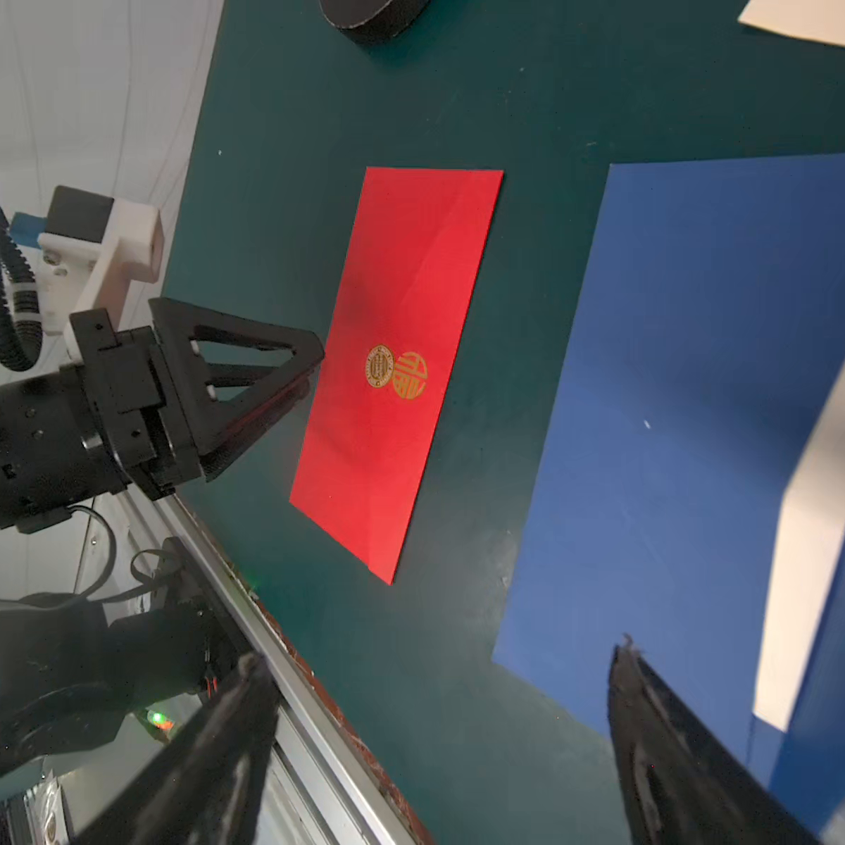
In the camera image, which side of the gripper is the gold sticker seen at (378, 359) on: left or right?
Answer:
left
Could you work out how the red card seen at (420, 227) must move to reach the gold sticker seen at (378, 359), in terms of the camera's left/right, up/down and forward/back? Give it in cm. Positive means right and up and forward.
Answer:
-2.6, -6.9, 1.5
